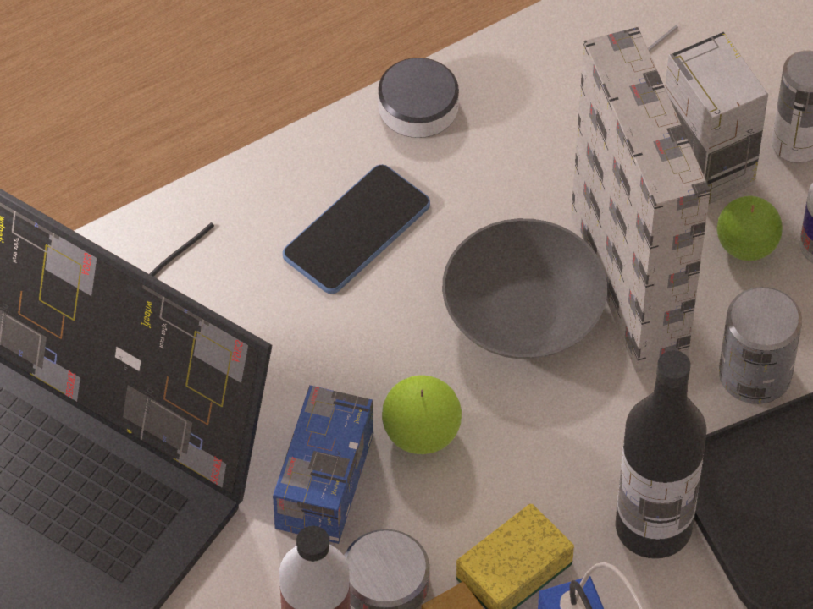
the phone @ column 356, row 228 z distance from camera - 11.8 ft.
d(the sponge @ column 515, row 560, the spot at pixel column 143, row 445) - 1.3 ft.
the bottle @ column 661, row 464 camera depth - 10.6 ft.
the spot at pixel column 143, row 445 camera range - 11.3 ft.
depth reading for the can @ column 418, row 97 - 12.0 ft.
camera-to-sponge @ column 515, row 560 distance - 11.0 ft.
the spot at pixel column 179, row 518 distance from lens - 11.2 ft.
